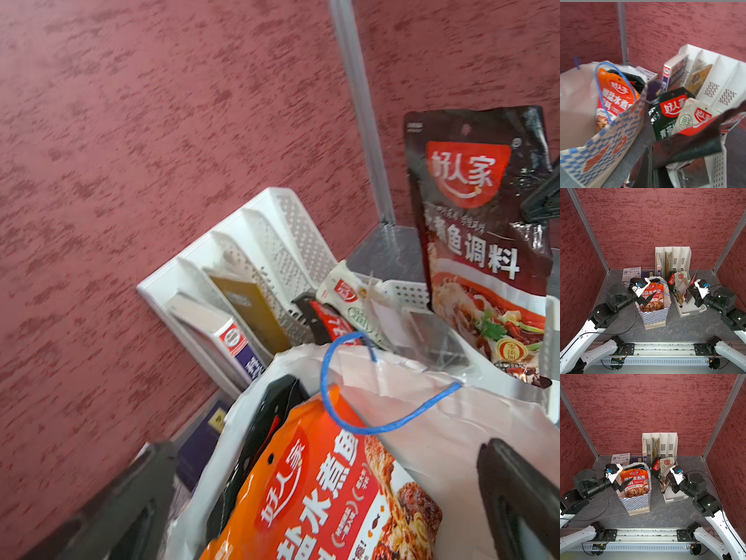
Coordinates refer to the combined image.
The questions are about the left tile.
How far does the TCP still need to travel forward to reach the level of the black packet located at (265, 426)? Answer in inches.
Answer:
5.6 in
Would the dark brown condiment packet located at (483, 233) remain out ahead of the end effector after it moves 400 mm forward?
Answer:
no
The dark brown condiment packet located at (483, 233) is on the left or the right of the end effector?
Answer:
right
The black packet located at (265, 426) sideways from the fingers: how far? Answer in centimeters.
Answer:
5.8 cm left
